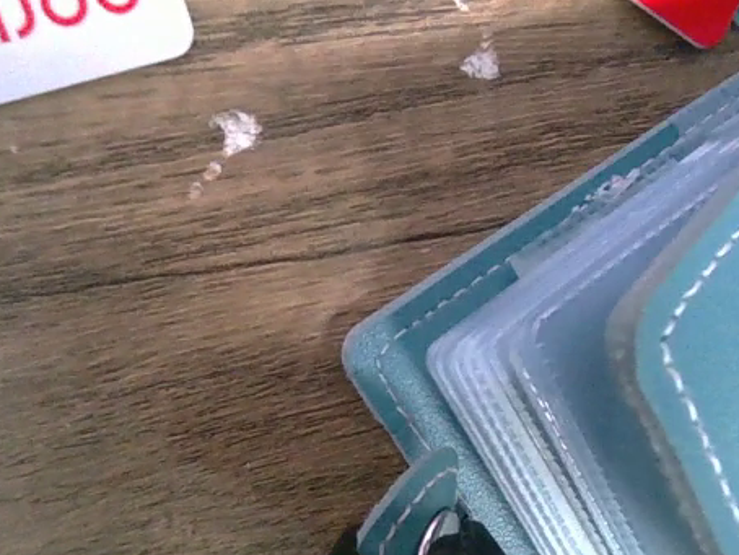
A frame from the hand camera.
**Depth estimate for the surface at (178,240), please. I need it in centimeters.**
8.2cm.

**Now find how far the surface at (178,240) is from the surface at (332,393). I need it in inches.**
1.1in.

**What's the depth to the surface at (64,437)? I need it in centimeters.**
8.3cm.

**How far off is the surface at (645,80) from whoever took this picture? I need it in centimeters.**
9.1cm.

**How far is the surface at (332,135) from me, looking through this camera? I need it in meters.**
0.084m.

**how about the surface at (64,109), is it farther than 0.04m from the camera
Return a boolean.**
True

